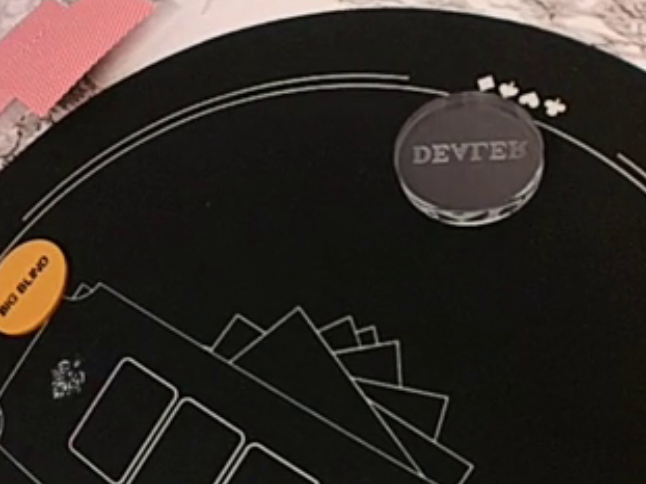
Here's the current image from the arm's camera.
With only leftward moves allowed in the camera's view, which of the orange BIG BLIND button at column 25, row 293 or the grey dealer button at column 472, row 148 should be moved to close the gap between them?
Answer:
the grey dealer button
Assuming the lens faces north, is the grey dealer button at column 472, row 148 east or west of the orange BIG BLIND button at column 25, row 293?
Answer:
east
